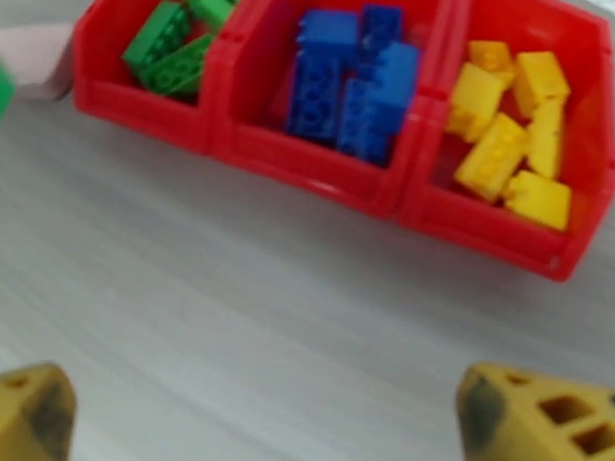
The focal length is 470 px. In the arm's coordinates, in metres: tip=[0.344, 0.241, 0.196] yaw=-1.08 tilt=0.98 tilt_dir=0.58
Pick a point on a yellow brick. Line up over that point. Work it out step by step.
Yellow brick: pixel (539, 82)
Going straight down, the gripper lands at: (318, 396)
Gap right in the picture ≈ 0.170 m
Gap up in the picture ≈ 0.188 m
Picture right, in the arm's axes = (cos(yaw), sin(yaw)) = (cos(-1.08), sin(-1.08)) = (0.471, -0.882)
Picture up, in the arm's axes = (-sin(yaw), cos(yaw)) = (0.882, 0.471)
Move = gap right × picture right + gap up × picture up = 0.170 × (0.471, -0.882) + 0.188 × (0.882, 0.471) = (0.246, -0.061) m
New position = tip + move = (0.344, 0.241) + (0.246, -0.061) = (0.590, 0.180) m
Distance to move = √(0.246² + (-0.061)²) = 0.253 m
Lined up to begin with (within 0.02 m)? 0.253 ≥ 0.02, so no
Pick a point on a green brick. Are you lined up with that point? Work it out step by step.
Green brick: pixel (164, 31)
Going straight down, the gripper lands at: (318, 396)
Gap right in the picture ≈ -0.107 m
Gap up in the picture ≈ 0.259 m
Picture right, in the arm's axes = (cos(yaw), sin(yaw)) = (cos(-1.08), sin(-1.08)) = (0.471, -0.882)
Picture up, in the arm's axes = (-sin(yaw), cos(yaw)) = (0.882, 0.471)
Move = gap right × picture right + gap up × picture up = -0.107 × (0.471, -0.882) + 0.259 × (0.882, 0.471) = (0.178, 0.216) m
New position = tip + move = (0.344, 0.241) + (0.178, 0.216) = (0.522, 0.457) m
Distance to move = √(0.178² + 0.216²) = 0.280 m
Lined up (within 0.02 m)? 0.280 ≥ 0.02, so no
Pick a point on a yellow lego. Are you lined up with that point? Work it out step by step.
Yellow lego: pixel (539, 199)
Going straight down, the gripper lands at: (318, 396)
Gap right in the picture ≈ 0.142 m
Gap up in the picture ≈ 0.101 m
Picture right, in the arm's axes = (cos(yaw), sin(yaw)) = (cos(-1.08), sin(-1.08)) = (0.471, -0.882)
Picture up, in the arm's axes = (-sin(yaw), cos(yaw)) = (0.882, 0.471)
Move = gap right × picture right + gap up × picture up = 0.142 × (0.471, -0.882) + 0.101 × (0.882, 0.471) = (0.156, -0.078) m
New position = tip + move = (0.344, 0.241) + (0.156, -0.078) = (0.500, 0.163) m
Distance to move = √(0.156² + (-0.078)²) = 0.174 m
Lined up (within 0.02 m)? 0.174 ≥ 0.02, so no
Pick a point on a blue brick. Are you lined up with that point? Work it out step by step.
Blue brick: pixel (316, 74)
Going straight down, the gripper lands at: (318, 396)
Gap right in the picture ≈ 0.008 m
Gap up in the picture ≈ 0.210 m
Picture right, in the arm's axes = (cos(yaw), sin(yaw)) = (cos(-1.08), sin(-1.08)) = (0.471, -0.882)
Picture up, in the arm's axes = (-sin(yaw), cos(yaw)) = (0.882, 0.471)
Move = gap right × picture right + gap up × picture up = 0.008 × (0.471, -0.882) + 0.210 × (0.882, 0.471) = (0.189, 0.092) m
New position = tip + move = (0.344, 0.241) + (0.189, 0.092) = (0.533, 0.333) m
Distance to move = √(0.189² + 0.092²) = 0.210 m
Lined up (within 0.02 m)? 0.210 ≥ 0.02, so no
